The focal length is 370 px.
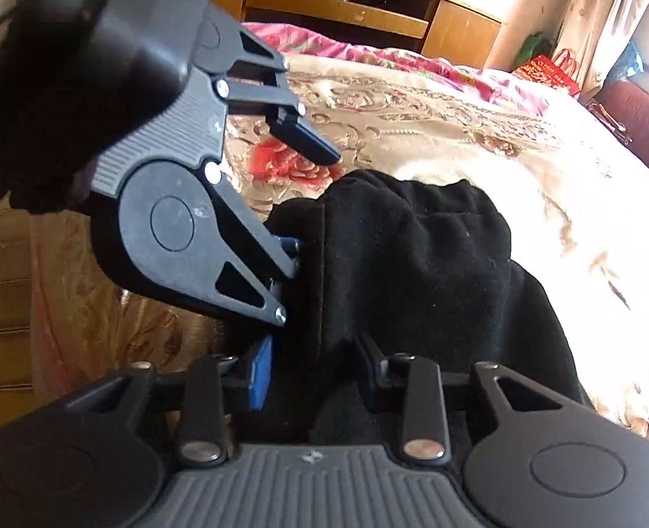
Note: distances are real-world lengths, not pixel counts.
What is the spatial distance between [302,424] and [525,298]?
126 millimetres

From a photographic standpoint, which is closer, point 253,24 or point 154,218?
point 154,218

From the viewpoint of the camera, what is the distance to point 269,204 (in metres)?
0.282

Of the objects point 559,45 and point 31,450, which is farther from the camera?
point 559,45

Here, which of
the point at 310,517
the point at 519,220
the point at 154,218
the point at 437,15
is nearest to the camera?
the point at 310,517

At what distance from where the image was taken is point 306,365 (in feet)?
0.445

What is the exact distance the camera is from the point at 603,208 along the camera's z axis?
418 millimetres

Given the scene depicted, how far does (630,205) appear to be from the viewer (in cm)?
51.6

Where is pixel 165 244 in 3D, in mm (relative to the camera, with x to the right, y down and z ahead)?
(-46, -5, 104)

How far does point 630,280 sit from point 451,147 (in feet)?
0.885

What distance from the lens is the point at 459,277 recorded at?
0.527 feet

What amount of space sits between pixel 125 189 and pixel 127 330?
0.129 meters

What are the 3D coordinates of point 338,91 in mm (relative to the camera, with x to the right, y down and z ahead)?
(20, -227, 466)

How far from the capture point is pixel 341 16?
3.200 feet

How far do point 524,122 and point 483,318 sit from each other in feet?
2.134

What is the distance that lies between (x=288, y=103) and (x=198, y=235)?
0.284 feet

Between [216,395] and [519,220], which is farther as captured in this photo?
[519,220]

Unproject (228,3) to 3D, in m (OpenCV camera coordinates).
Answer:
(-0.261, -0.718, 0.845)

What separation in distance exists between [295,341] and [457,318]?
6.9 centimetres

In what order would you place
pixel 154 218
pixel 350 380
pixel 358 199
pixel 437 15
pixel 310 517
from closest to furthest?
pixel 310 517 → pixel 154 218 → pixel 350 380 → pixel 358 199 → pixel 437 15

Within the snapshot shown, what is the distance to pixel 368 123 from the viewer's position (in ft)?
1.356

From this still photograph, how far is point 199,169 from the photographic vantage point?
12.1 centimetres

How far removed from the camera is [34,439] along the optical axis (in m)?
0.048
